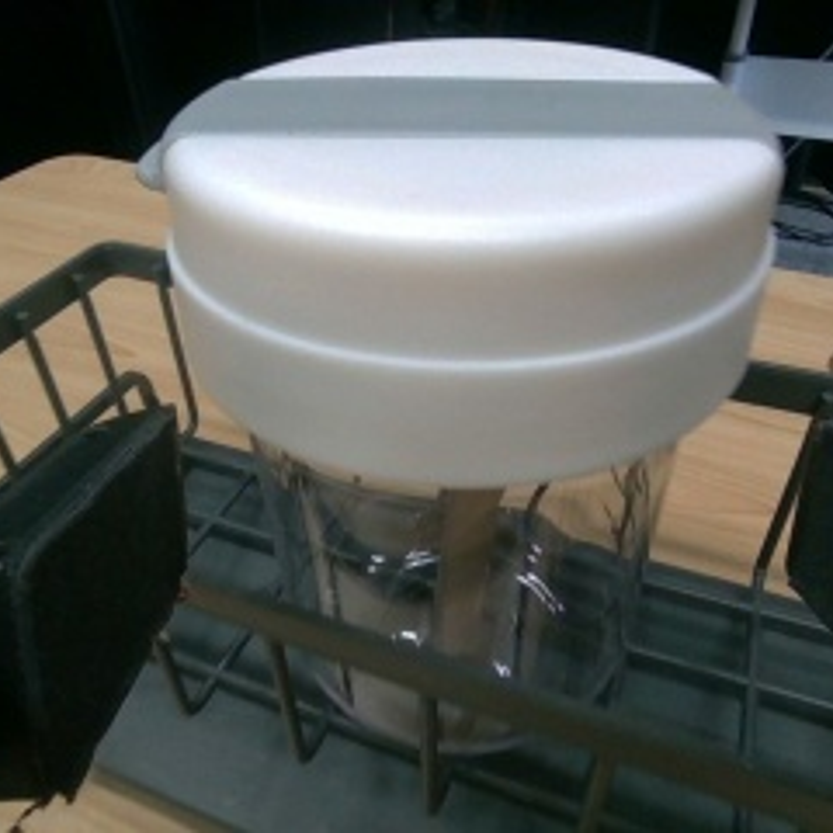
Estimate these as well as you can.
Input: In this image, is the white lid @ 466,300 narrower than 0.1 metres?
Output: yes
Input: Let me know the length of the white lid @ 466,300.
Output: It's 0.069 metres long.
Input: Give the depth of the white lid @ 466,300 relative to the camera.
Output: Maybe 0.074 metres.
